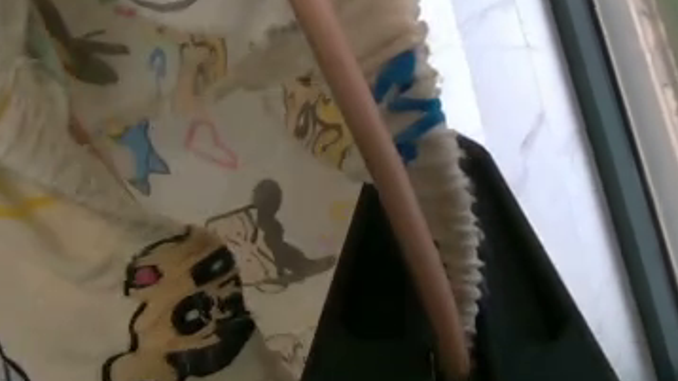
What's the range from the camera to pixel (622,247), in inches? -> 34.0 inches
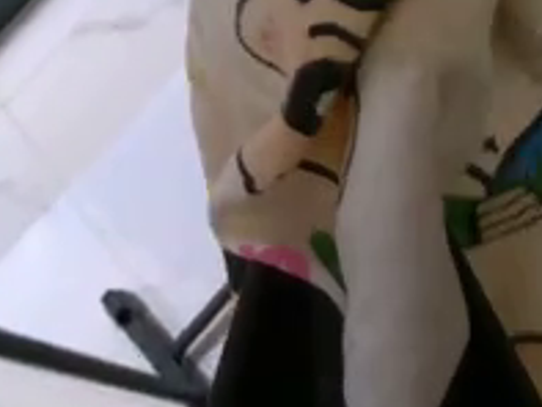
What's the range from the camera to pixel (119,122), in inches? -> 45.0 inches
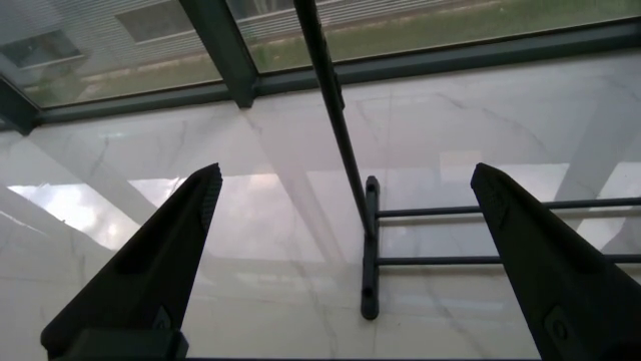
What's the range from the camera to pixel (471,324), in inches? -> 23.7 inches
